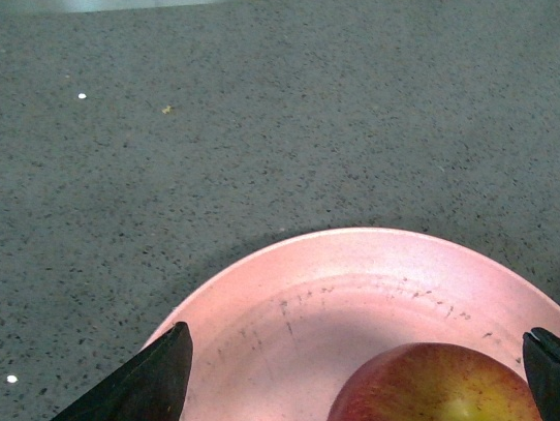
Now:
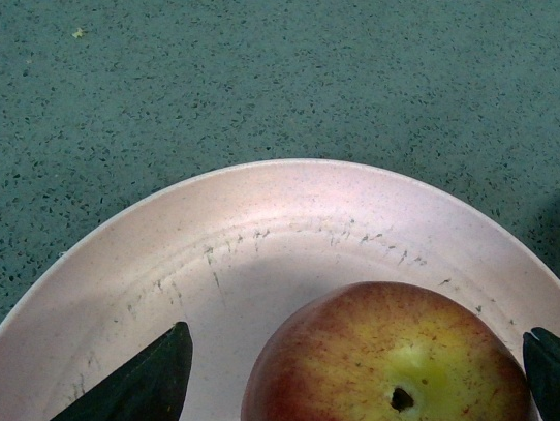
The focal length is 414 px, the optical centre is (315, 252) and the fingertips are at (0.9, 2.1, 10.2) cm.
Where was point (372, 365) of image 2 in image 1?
[432, 414]
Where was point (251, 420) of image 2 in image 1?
out of view
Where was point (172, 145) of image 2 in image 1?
[246, 207]
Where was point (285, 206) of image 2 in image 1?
[348, 266]
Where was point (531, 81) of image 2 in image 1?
out of view
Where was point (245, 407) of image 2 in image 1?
out of view
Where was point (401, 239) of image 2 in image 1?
[448, 296]
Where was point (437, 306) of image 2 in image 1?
[482, 366]
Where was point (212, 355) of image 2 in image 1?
[288, 395]
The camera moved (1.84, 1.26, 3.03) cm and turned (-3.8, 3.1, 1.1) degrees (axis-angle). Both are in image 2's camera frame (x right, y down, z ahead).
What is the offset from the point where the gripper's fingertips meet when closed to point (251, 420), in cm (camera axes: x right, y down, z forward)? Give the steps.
In image 1: out of view, so can't triangulate
Depth ≈ 9.4 cm
Right of the camera = (x - centre x) × depth / focal length = (251 - 315) × 9.4 / 414 = -1.5 cm
Down from the camera = (y - centre y) × depth / focal length = (420 - 252) × 9.4 / 414 = 3.8 cm
Offset = (right, down, depth) - fingertips = (-1.5, 3.8, 9.4) - (0.9, 2.1, 10.2) = (-2.4, 1.7, -0.8) cm
Would the fingertips close on that exact spot? maybe
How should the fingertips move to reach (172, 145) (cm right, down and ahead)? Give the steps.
In image 1: (246, 207)
Lens distortion: small
With the camera's turn undone = (246, 207) rotated by (3.8, -3.1, -1.1) degrees = (221, 180)
Disparity in x = 221 - 172 = 49 px
Pixels from centre = 221 - 315 = -94 px
Depth = (focal length × move right - pixels from centre × move ahead) / disparity = (414 × 1.84 - (-94) × 3.03) / 49 = (761.76 - (-284.82)) / 49 = 1046.58 / 49 = 21.4 cm
Right of the camera = (x - centre x) × depth / focal length = (172 - 315) × 21.4 / 414 = -7.4 cm
Down from the camera = (y - centre y) × depth / focal length = (145 - 252) × 21.4 / 414 = -5.5 cm
Offset = (right, down, depth) - fingertips = (-7.4, -5.5, 21.4) - (0.9, 2.1, 10.2) = (-8.3, -7.6, 11.2) cm
Would the fingertips close on that exact spot? no
